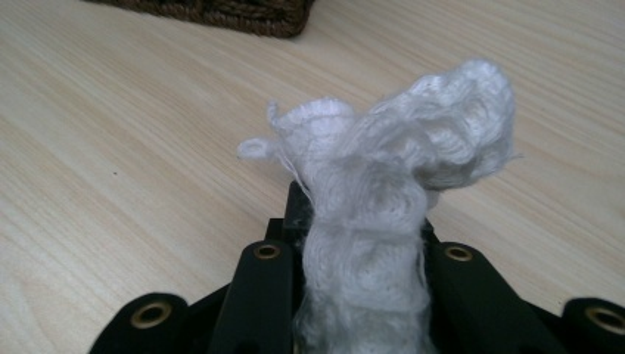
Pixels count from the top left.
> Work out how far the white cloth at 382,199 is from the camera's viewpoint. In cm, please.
6.8 cm.
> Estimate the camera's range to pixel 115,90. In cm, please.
16.0 cm.
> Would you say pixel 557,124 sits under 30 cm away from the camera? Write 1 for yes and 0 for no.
1
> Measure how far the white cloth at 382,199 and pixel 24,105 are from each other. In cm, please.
17.8 cm.
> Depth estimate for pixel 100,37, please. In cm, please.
17.5 cm.
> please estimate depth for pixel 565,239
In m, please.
0.144 m.
